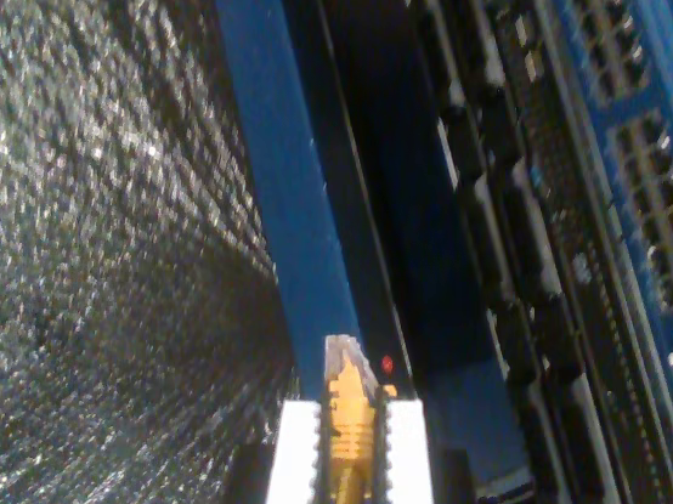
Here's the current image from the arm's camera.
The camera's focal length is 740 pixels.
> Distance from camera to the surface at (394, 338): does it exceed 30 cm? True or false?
true
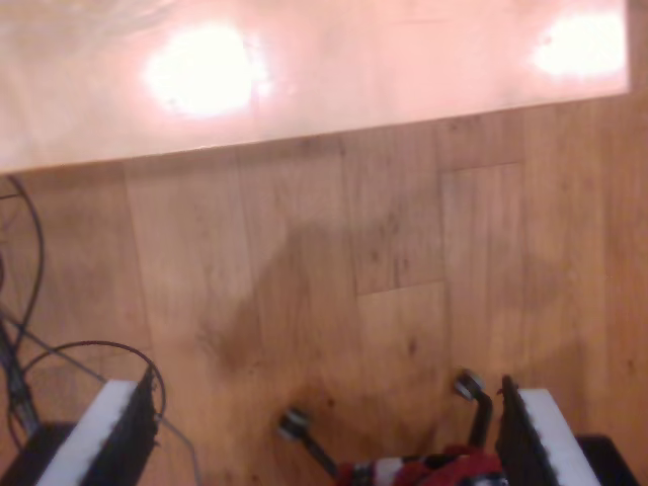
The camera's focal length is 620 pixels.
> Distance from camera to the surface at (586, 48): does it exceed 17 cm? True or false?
true
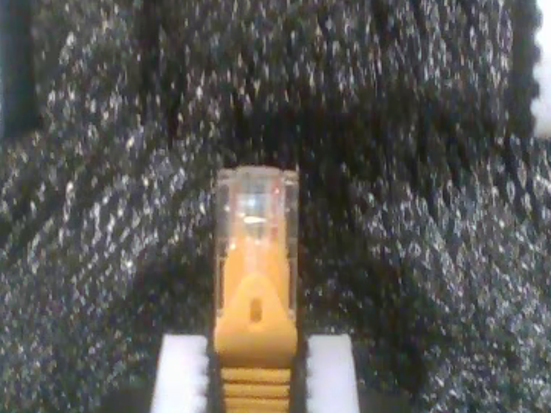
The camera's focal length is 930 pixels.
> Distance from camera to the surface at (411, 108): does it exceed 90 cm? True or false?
false
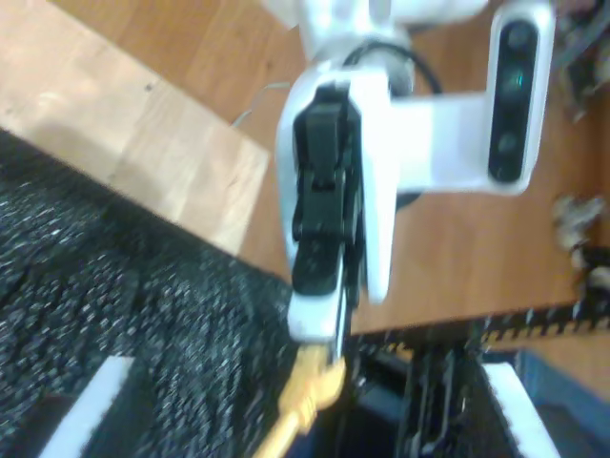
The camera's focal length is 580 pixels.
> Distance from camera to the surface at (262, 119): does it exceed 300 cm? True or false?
false
